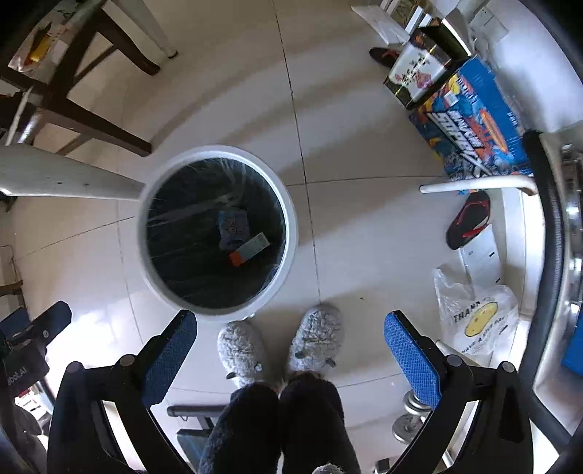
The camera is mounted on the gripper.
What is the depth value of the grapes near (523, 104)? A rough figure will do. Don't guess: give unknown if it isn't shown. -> unknown
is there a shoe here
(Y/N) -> Y
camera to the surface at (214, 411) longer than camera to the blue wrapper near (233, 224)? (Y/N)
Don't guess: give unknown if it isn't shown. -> Y
